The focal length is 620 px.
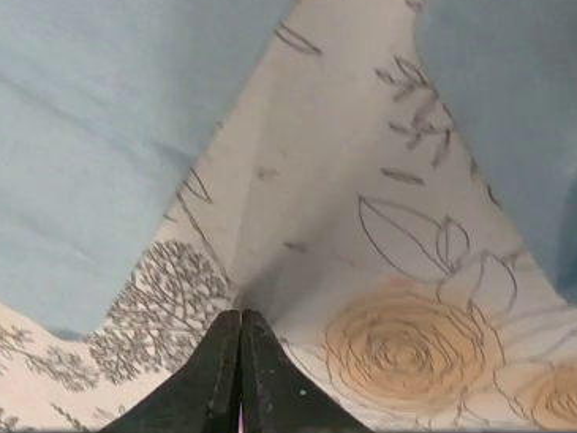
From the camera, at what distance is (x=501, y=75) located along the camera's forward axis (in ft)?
0.349

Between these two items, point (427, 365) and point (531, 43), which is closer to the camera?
point (531, 43)

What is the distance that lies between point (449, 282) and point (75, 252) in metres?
0.088

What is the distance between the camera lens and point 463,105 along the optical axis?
111mm

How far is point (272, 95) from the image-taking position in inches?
4.59

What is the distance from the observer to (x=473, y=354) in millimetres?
143

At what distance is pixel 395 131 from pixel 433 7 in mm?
23

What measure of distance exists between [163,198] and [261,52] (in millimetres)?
40

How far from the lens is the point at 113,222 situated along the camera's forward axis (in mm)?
141

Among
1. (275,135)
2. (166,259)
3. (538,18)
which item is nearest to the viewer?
(538,18)

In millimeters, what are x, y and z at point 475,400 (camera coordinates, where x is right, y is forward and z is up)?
(45, 151, -45)

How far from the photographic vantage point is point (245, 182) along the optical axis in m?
0.128

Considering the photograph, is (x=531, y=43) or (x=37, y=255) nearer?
(x=531, y=43)

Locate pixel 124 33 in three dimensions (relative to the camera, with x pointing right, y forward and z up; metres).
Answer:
(-0.031, 0.115, 0.034)

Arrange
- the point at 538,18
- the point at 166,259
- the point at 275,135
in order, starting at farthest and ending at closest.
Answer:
1. the point at 166,259
2. the point at 275,135
3. the point at 538,18

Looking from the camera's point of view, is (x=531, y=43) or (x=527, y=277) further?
(x=527, y=277)

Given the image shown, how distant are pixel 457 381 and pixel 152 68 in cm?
9.9

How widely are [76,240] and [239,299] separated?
0.138ft

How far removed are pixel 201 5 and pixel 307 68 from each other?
0.071 ft

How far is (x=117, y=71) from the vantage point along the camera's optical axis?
119 millimetres

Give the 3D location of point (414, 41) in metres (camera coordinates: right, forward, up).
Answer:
(0.021, 0.106, 0.029)

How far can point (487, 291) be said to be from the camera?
132 mm

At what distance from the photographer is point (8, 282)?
0.161 meters
